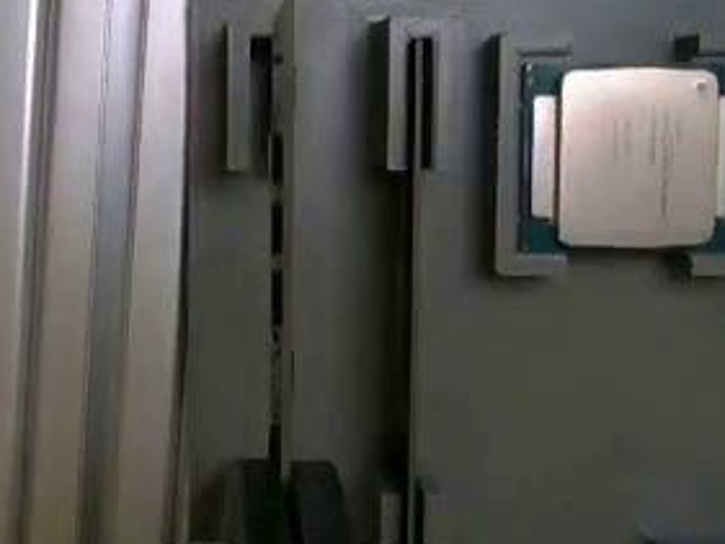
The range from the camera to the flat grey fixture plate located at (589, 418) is 271 millimeters.
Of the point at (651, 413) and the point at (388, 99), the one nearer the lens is the point at (388, 99).
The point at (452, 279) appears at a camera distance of 261 millimeters.
